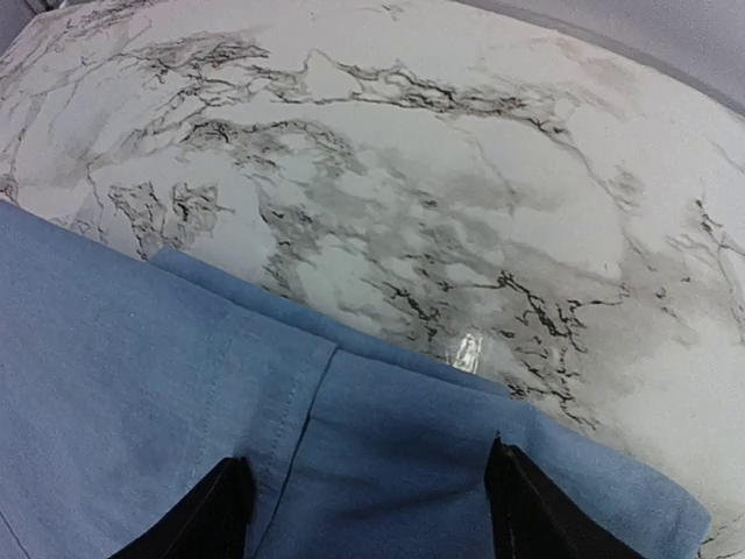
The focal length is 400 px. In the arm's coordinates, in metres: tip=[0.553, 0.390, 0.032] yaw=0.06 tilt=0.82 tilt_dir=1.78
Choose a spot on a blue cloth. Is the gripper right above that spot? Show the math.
Blue cloth: pixel (146, 373)
Going straight down, the gripper lands at: (368, 479)
Gap right in the image ≈ -0.070 m
Gap up in the image ≈ 0.027 m
Image right, in the arm's axes = (cos(yaw), sin(yaw)) = (cos(0.06), sin(0.06)) = (0.998, 0.060)
Image up, in the arm's axes = (-sin(yaw), cos(yaw)) = (-0.060, 0.998)
Move = gap right × image right + gap up × image up = -0.070 × (0.998, 0.060) + 0.027 × (-0.060, 0.998) = (-0.071, 0.023) m
Goal = tip + move = (0.553, 0.390) + (-0.071, 0.023) = (0.482, 0.413) m
Length of the move = √((-0.071)² + 0.023²) = 0.075 m
Lined up (within 0.02 m)? 0.075 ≥ 0.02, so no
